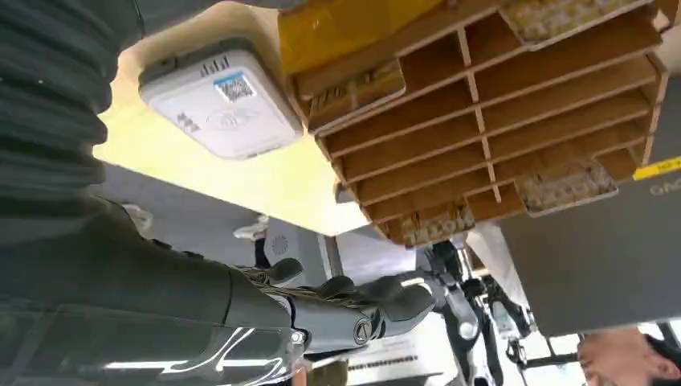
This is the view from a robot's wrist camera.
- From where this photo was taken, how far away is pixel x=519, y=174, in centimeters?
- 25.4 centimeters.
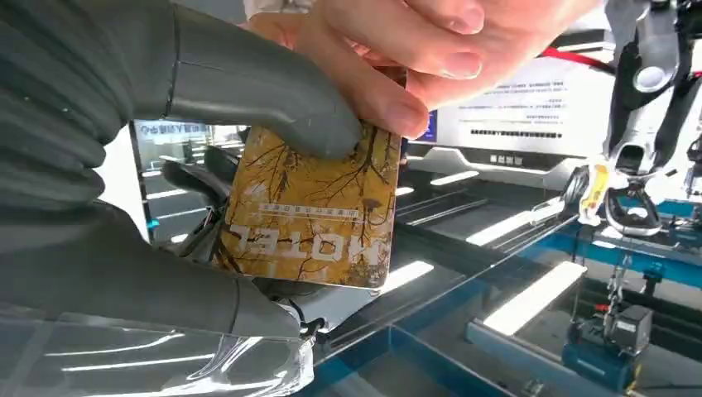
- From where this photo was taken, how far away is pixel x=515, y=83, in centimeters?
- 702.6 centimeters.
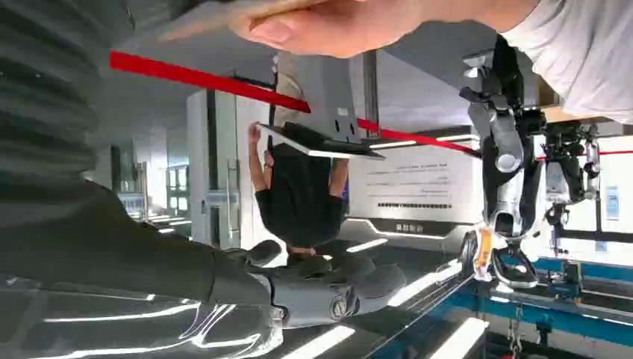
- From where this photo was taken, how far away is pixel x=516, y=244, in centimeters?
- 165.9 centimeters.
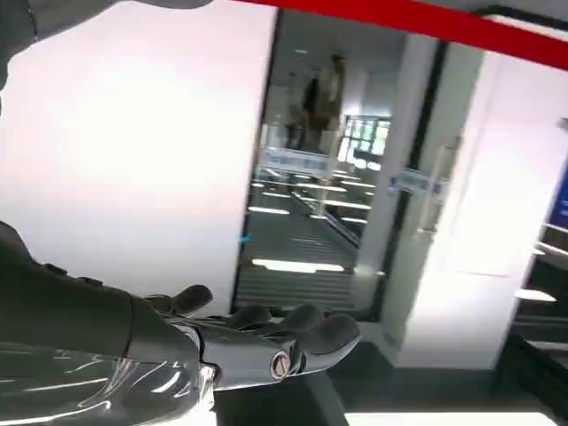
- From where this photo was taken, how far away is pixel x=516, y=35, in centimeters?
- 69.1 centimeters.
